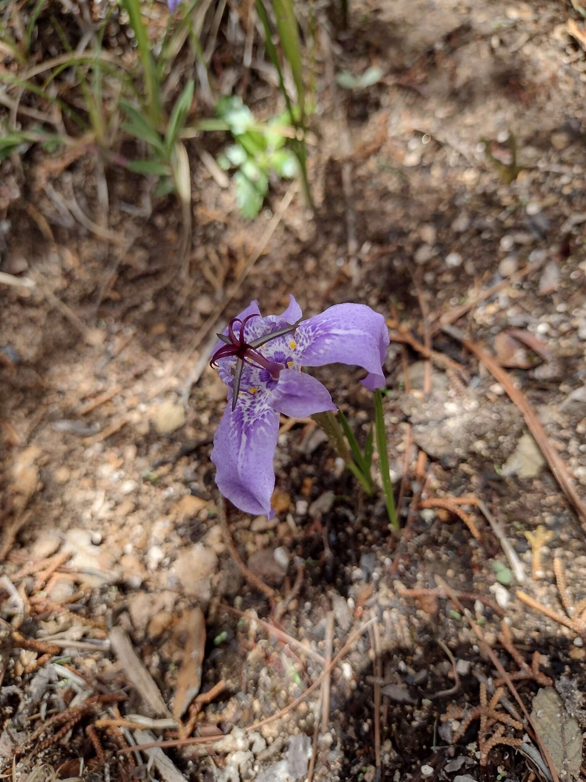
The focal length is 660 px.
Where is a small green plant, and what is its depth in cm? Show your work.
Location: (253, 153)
Endpoints: (240, 99), (258, 213)
Size in the image = √((258 - 240)² + (213 - 99)²) = 115 px
True size ≈ 4.5 cm
Depth = focal length · true size / size in the image = 660 · 4.5 / 115 = 25.8 cm
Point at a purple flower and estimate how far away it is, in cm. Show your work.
Location: (283, 385)
Endpoints: (216, 480), (340, 305)
Size in the image = √((340 - 216)² + (480 - 305)²) = 214 px
True size ≈ 5.0 cm
Depth = focal length · true size / size in the image = 660 · 5.0 / 214 = 15.4 cm
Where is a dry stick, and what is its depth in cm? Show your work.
Location: (273, 716)
Endpoints: (120, 751), (373, 619)
Size in the image = √((373 - 120)² + (751 - 619)²) = 285 px
True size ≈ 7.6 cm
Depth = focal length · true size / size in the image = 660 · 7.6 / 285 = 17.6 cm
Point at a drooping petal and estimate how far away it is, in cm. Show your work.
Location: (246, 454)
Endpoints: (246, 512), (248, 393)
Size in the image = √((248 - 246)² + (512 - 393)²) = 119 px
True size ≈ 2.7 cm
Depth = focal length · true size / size in the image = 660 · 2.7 / 119 = 15.0 cm
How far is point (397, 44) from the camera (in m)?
0.26
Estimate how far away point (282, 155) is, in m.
0.25
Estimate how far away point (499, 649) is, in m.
0.17
